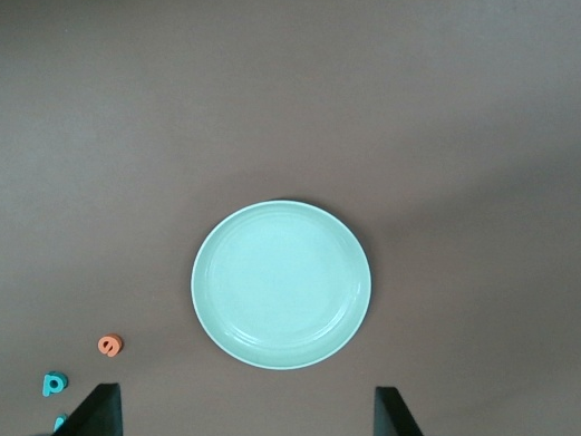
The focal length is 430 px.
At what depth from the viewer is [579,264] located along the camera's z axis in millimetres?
496

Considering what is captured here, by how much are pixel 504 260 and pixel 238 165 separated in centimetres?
32.0

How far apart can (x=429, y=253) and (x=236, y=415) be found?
1.022 ft

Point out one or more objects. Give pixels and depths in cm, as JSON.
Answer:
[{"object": "round pale mint-green plate", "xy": [281, 283], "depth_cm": 49.5}]

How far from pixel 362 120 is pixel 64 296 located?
0.397 metres

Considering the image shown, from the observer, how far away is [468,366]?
0.521 metres

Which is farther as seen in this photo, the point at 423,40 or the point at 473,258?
the point at 473,258

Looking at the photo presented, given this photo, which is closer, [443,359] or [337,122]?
[337,122]

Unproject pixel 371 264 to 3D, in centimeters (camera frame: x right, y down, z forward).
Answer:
(9.3, 5.4, 49.4)

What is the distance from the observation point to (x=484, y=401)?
531 mm

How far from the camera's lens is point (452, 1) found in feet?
1.443

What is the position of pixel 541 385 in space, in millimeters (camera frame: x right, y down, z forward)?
(310, 207, 526)

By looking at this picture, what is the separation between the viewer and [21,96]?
1.482 feet

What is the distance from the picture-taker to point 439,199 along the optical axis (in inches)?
18.89

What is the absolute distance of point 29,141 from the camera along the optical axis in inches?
18.16

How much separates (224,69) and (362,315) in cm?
30.2

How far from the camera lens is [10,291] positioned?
0.496m
